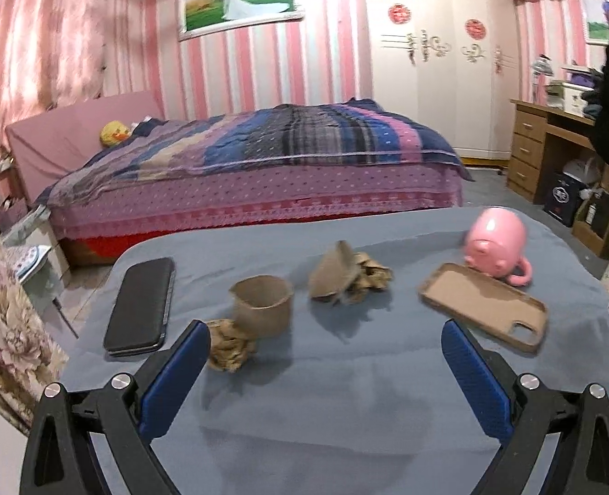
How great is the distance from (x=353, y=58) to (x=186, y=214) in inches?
94.24

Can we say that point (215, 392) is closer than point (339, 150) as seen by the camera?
Yes

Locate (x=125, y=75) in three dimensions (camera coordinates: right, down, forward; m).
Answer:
(-1.838, -1.706, 2.030)

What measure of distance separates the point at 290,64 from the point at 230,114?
0.792 meters

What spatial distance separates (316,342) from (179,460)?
16.7cm

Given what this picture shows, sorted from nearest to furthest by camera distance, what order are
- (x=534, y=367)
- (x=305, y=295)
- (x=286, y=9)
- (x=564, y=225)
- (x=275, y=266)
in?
(x=534, y=367)
(x=305, y=295)
(x=275, y=266)
(x=564, y=225)
(x=286, y=9)

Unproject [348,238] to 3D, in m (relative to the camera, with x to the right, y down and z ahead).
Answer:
(0.059, -0.012, 0.379)

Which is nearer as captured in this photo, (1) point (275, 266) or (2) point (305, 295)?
(2) point (305, 295)

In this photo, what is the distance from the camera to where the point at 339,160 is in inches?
38.98

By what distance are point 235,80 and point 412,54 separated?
1.746 m

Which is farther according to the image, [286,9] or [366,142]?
[286,9]

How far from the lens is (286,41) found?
2293 millimetres

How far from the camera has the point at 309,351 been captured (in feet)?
0.815

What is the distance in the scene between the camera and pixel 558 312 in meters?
0.220

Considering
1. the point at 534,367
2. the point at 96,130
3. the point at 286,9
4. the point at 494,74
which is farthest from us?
the point at 286,9

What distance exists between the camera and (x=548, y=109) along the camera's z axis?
3.855ft

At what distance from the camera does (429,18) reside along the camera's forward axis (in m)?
1.640

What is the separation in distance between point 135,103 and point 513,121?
374.0 centimetres

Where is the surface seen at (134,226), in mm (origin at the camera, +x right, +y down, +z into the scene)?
(-784, -93, 1129)

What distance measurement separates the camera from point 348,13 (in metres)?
2.105

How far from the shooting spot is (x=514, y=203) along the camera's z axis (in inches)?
63.01

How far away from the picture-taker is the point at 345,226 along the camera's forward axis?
0.419 meters

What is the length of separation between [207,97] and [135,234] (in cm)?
210.2
